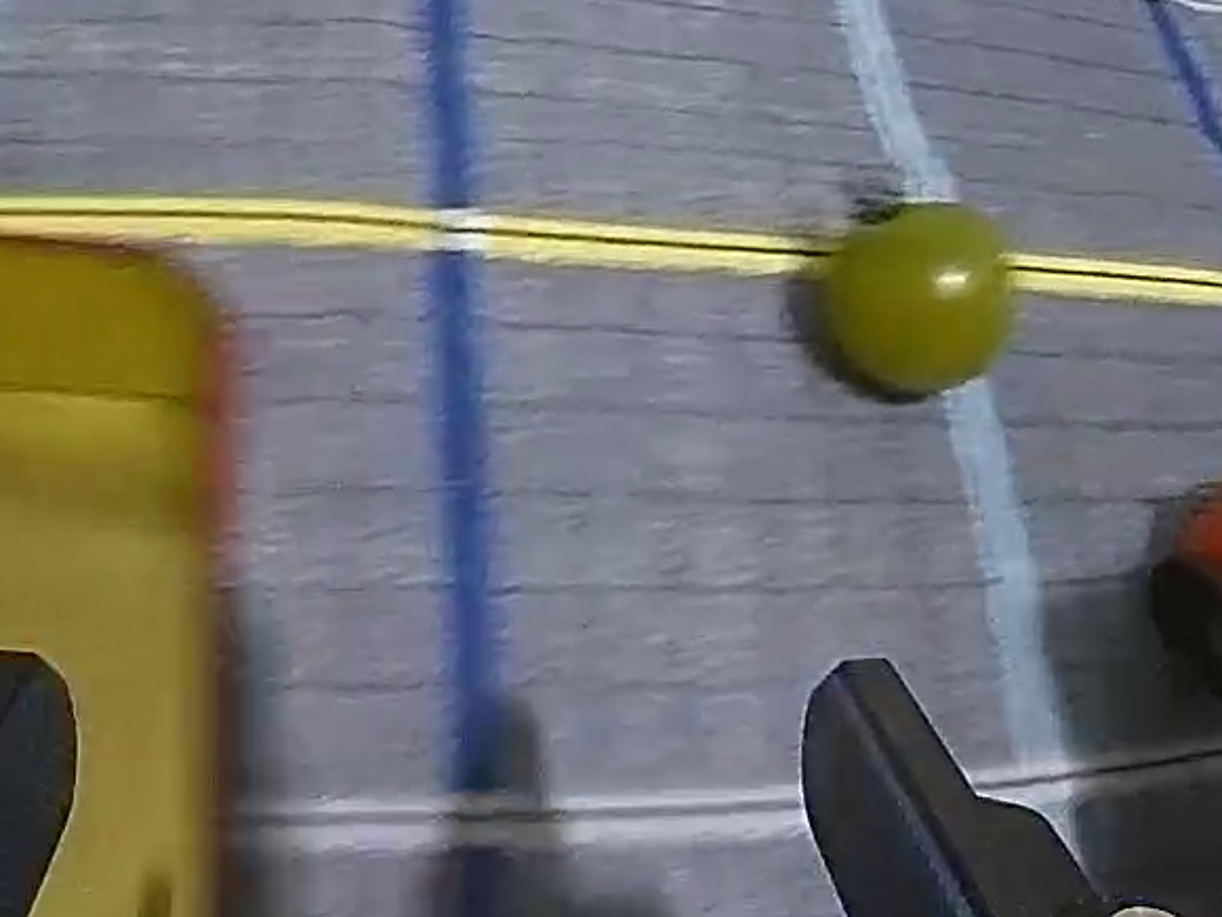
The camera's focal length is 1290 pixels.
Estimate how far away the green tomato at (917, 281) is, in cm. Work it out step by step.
Physical size ≈ 3.6 cm
Edges: (917, 202), (917, 396)
Size in pixels = 396 − 202 = 194 px
Depth = focal length × physical size ÷ size in pixels = 1290 × 3.6 ÷ 194 = 23.9 cm
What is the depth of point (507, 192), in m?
0.253
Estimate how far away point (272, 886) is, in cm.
17.9
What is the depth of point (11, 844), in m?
0.096
